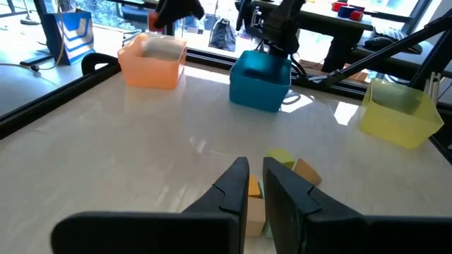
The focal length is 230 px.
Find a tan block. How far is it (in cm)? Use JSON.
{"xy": [304, 169], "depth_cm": 30.5}
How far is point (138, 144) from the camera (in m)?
0.352
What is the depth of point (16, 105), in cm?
173.9
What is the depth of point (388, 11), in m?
2.498
